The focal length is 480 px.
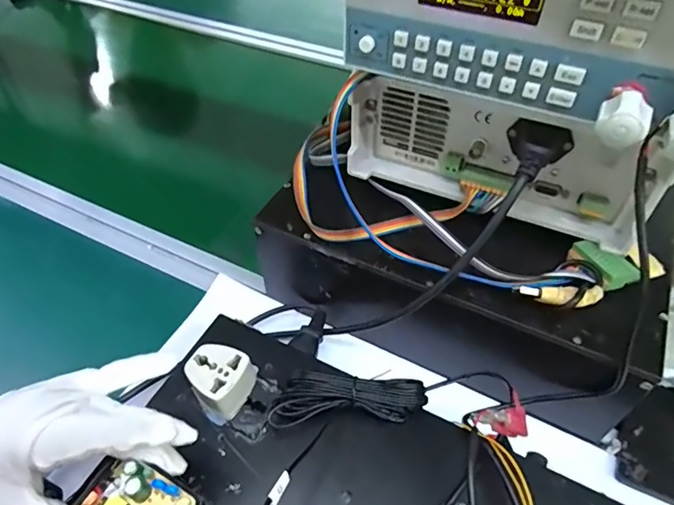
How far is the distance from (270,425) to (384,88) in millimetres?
250

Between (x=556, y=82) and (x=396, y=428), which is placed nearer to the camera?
(x=556, y=82)

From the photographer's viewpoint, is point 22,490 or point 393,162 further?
point 393,162

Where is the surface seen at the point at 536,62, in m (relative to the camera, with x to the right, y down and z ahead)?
(0.105, -0.100, 0.252)

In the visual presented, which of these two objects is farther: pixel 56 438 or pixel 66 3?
pixel 66 3

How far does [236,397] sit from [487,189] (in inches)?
9.21

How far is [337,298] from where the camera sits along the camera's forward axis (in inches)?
17.02

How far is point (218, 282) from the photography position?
1.558 feet

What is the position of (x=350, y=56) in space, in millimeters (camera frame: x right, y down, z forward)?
(8, -122, 299)

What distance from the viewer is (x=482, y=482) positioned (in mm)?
308

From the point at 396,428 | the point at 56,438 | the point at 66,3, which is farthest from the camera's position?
the point at 66,3

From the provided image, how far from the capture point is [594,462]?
362 mm

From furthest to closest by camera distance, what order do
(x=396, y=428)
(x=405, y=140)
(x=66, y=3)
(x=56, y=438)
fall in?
(x=66, y=3) > (x=405, y=140) > (x=396, y=428) > (x=56, y=438)

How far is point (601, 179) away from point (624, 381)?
0.133 meters

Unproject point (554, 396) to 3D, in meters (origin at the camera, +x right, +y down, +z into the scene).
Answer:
(0.153, 0.102, 0.340)

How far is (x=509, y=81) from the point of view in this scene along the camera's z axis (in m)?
0.265

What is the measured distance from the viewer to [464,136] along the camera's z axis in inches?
13.59

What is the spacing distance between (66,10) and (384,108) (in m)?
1.068

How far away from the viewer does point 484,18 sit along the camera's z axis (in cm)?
25.2

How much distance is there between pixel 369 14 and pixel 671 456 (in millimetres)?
372

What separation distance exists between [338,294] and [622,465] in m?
0.251

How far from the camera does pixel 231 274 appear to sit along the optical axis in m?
0.484

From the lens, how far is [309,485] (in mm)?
316
